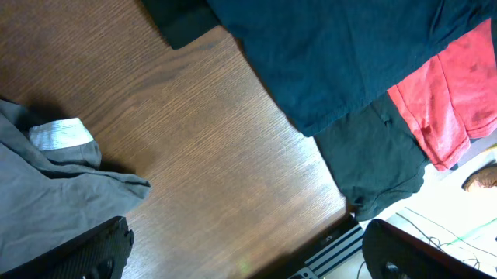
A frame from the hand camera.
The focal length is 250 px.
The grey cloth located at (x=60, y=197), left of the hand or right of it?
Left.
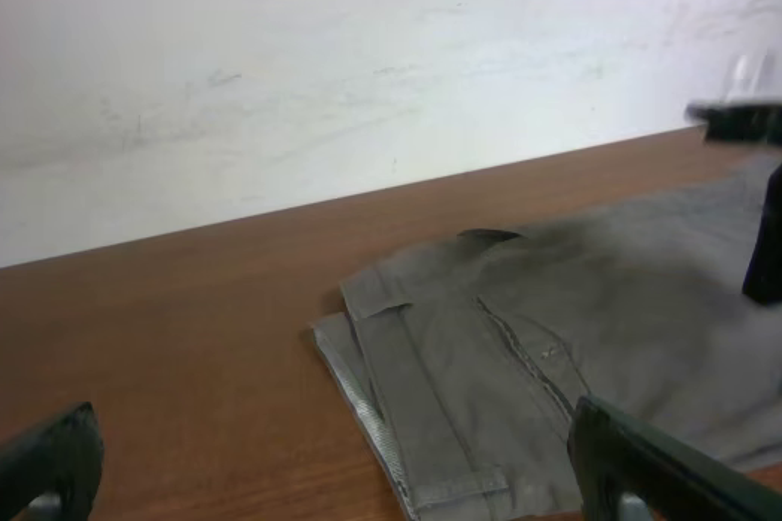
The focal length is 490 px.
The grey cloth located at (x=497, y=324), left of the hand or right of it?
Right.
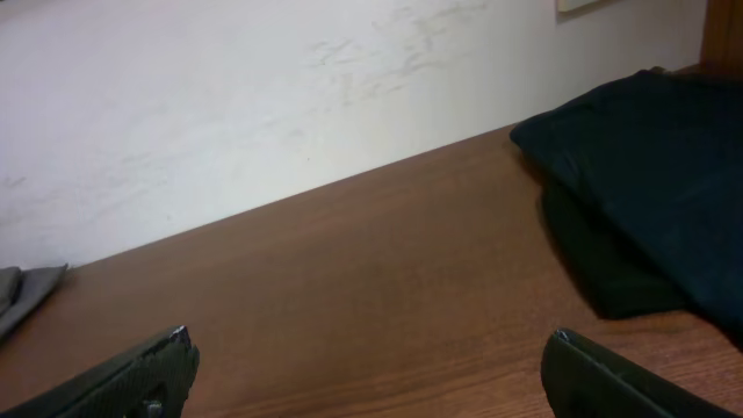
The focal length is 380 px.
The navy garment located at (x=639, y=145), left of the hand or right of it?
Right.
